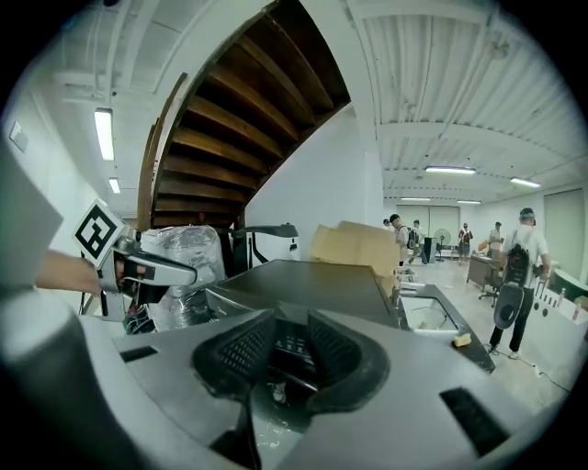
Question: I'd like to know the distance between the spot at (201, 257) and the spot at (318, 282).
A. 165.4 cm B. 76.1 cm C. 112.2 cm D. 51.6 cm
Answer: B.

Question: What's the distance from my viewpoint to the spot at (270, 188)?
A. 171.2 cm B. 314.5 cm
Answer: A.

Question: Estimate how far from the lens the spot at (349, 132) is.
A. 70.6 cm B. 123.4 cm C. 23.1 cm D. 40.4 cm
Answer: B.

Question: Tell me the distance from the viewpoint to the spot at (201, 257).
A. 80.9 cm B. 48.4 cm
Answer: A.

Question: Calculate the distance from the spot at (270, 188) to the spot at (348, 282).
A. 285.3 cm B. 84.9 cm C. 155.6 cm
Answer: C.

